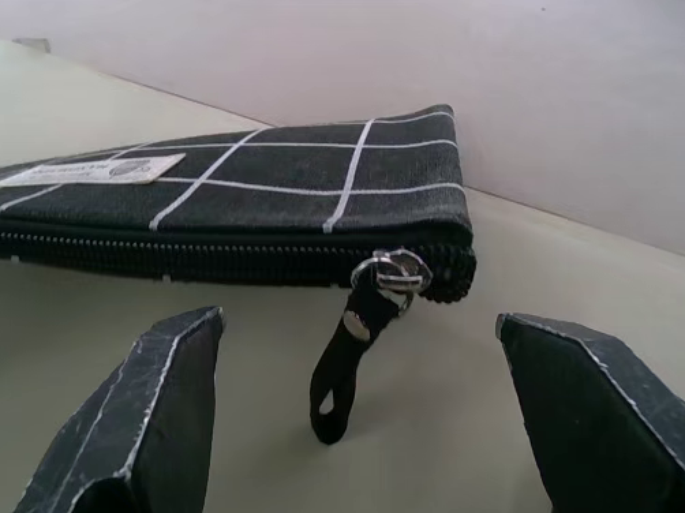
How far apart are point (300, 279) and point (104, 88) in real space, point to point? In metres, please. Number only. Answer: 0.220
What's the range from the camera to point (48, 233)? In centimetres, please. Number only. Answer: 13.8
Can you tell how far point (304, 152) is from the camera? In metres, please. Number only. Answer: 0.167
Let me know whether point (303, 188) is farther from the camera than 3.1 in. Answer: yes
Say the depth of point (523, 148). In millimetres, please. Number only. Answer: 206
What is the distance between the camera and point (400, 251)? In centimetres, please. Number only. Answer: 10.7
